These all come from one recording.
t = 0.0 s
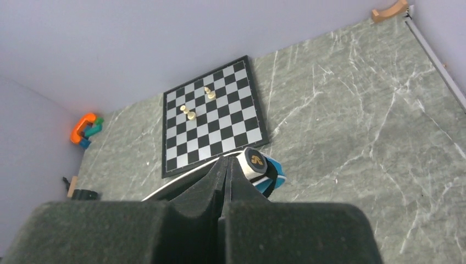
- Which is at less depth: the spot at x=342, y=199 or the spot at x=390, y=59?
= spot at x=342, y=199
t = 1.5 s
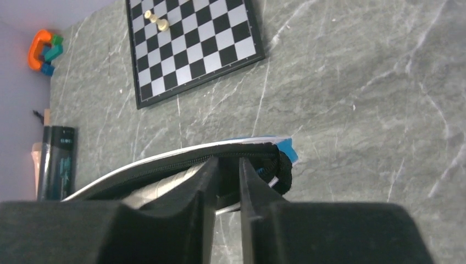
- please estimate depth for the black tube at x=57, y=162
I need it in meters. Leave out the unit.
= 0.624
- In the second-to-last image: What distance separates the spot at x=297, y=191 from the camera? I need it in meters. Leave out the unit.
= 0.518
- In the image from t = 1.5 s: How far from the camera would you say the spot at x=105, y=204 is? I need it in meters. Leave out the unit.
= 0.034
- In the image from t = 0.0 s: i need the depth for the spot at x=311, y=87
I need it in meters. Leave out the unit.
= 0.622
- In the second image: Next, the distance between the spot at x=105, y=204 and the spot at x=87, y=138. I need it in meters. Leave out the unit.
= 0.728
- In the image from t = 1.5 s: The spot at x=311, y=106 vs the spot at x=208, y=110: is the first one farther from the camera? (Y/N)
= N
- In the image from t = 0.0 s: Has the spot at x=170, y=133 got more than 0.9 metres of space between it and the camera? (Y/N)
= N
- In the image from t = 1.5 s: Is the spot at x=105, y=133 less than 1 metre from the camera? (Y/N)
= Y
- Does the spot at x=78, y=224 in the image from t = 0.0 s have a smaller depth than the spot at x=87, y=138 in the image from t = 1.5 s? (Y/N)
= Y
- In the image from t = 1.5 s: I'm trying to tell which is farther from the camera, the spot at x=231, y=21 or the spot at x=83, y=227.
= spot at x=231, y=21
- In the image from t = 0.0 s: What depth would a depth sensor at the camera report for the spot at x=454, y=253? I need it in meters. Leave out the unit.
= 0.377
